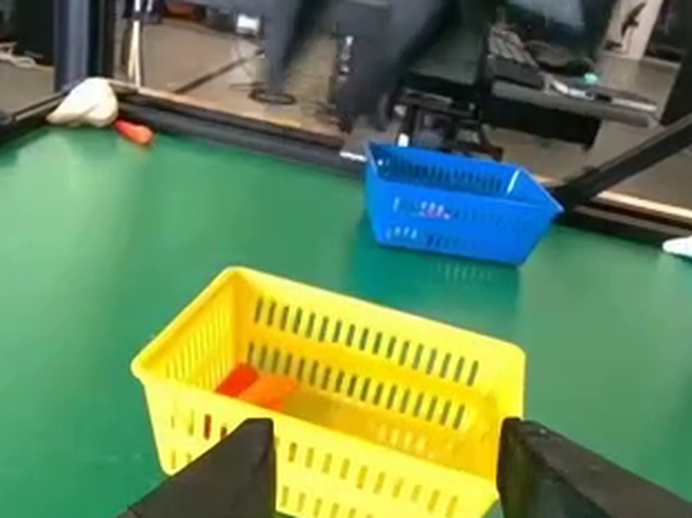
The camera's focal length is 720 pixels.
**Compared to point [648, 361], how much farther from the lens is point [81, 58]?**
44.5 centimetres

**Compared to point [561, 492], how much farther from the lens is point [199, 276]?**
41.8 centimetres

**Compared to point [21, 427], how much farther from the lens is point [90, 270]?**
15.1 centimetres

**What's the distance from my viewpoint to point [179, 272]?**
49.7 centimetres

